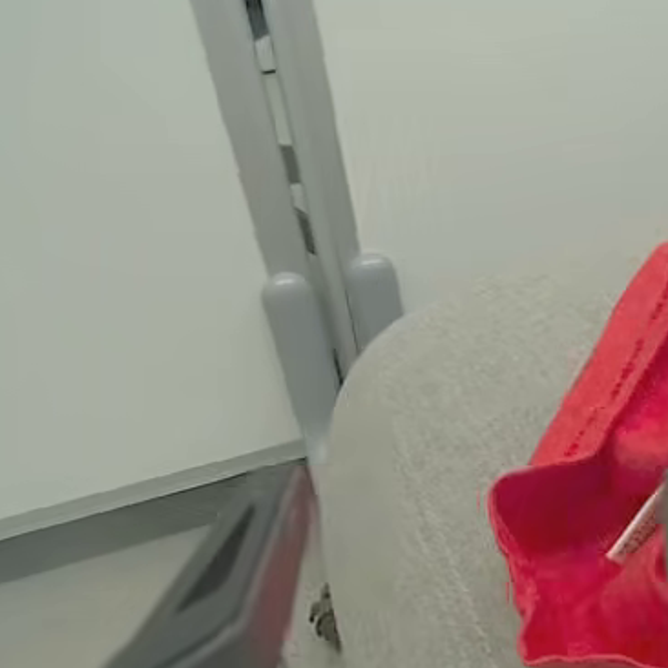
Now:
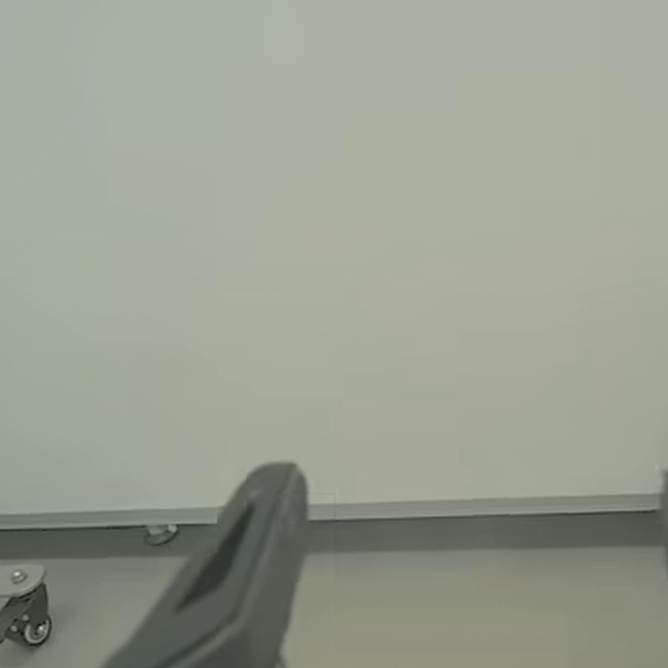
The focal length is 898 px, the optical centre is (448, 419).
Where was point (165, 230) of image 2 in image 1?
out of view
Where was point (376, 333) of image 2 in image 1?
out of view
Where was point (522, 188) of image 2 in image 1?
out of view
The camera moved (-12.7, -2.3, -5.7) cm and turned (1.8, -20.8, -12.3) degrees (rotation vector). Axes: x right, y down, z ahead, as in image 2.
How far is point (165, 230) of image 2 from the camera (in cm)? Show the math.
In image 1: out of view, so can't triangulate
Estimated depth: about 80.6 cm
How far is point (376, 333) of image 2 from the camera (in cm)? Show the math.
In image 1: out of view, so can't triangulate
Estimated depth: about 82.7 cm
